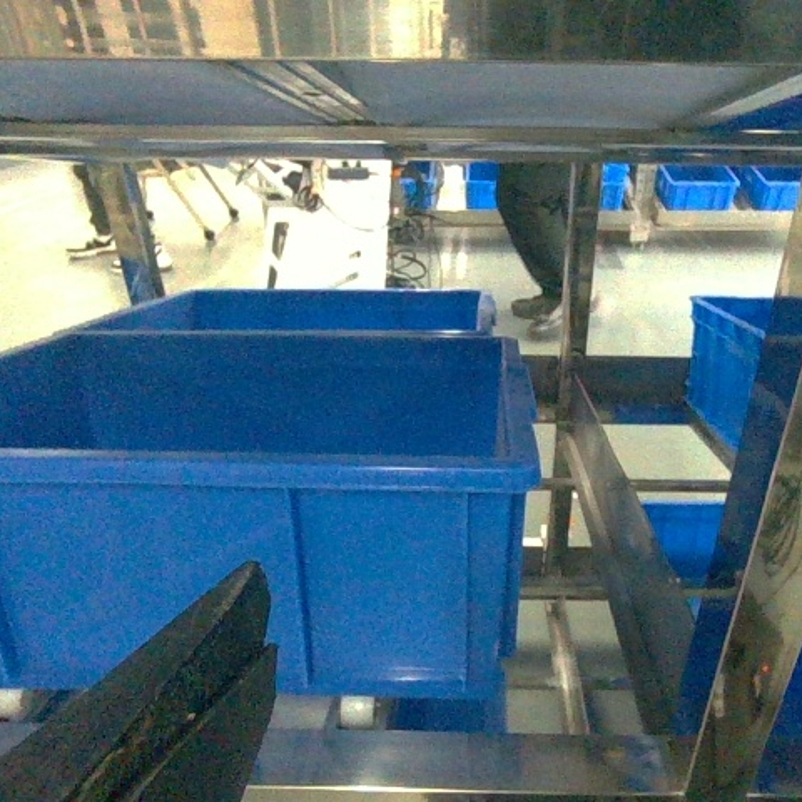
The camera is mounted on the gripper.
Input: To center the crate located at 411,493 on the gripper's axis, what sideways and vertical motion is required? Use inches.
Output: 2.1 inches left; 6.3 inches down
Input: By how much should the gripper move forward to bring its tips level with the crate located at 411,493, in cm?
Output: around 23.0 centimetres
